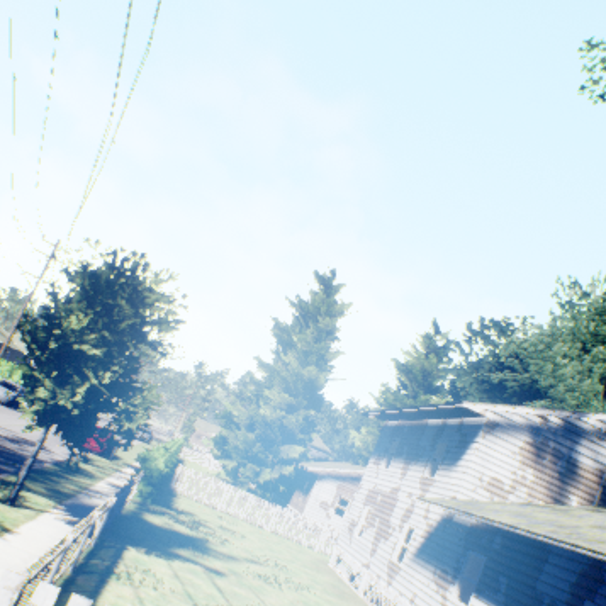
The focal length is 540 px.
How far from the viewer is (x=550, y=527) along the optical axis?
1232cm

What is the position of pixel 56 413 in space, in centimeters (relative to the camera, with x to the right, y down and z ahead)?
(-631, 291, 1356)

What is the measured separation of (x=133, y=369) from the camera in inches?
565

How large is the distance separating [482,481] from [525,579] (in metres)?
5.45

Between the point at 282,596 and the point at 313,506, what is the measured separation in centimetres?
2437

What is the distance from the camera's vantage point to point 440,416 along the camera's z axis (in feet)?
70.7

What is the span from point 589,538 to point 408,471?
467 inches

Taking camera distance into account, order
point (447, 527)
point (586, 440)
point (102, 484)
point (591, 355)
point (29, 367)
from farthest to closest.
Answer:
point (591, 355), point (102, 484), point (586, 440), point (447, 527), point (29, 367)

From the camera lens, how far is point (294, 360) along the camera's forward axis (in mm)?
47852

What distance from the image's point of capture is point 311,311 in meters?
59.2

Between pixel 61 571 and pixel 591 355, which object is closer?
pixel 61 571

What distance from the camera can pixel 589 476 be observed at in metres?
18.9

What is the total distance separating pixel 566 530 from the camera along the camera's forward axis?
11.9m

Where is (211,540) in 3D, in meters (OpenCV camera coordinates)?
(-3.56, 9.30, 19.76)

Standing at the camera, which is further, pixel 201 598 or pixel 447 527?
pixel 447 527

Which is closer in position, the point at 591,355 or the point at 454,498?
the point at 454,498

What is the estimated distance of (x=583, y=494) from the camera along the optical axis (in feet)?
61.2

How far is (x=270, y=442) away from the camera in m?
46.0

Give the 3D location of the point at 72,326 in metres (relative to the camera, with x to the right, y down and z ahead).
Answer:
(-5.24, 0.64, 12.36)

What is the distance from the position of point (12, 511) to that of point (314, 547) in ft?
74.7

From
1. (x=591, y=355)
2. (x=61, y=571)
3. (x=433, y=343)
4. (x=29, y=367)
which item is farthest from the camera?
(x=433, y=343)

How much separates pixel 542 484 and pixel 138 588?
46.6ft

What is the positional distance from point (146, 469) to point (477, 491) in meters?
13.5
